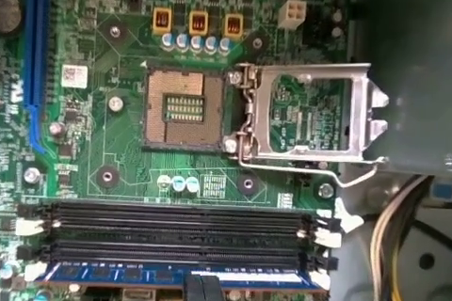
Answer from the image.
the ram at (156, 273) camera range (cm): 18.6
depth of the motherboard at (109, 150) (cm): 19.5
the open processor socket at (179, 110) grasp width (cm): 3.9
